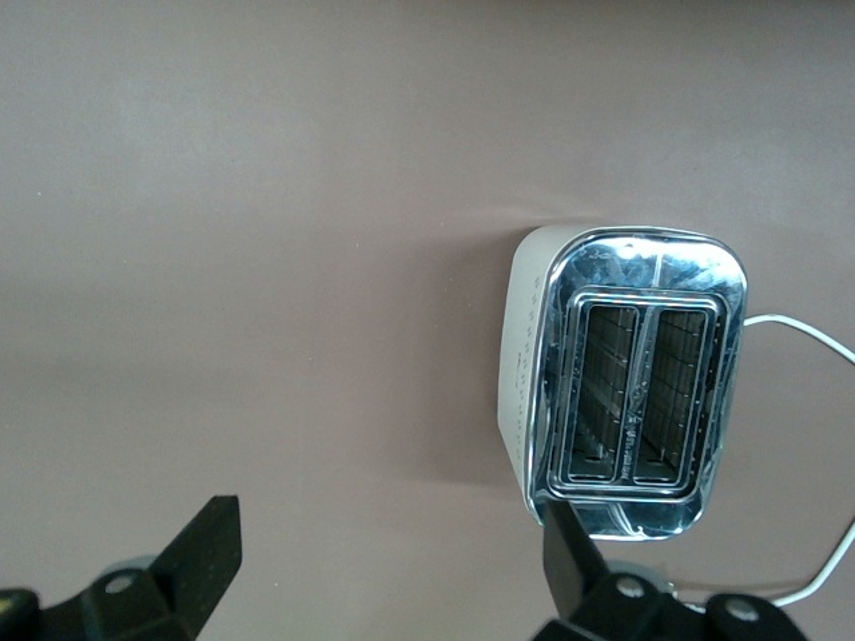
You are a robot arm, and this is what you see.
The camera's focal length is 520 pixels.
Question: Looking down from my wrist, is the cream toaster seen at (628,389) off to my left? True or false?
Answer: False

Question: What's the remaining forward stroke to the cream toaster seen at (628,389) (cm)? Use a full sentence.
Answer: Measured along the approach axis, the fingertips are short of the cream toaster seen at (628,389) by 23 centimeters.

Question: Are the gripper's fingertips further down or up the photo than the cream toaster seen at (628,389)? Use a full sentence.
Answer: The gripper's fingertips are further down in the photo.

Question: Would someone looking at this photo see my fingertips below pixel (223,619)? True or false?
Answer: False.

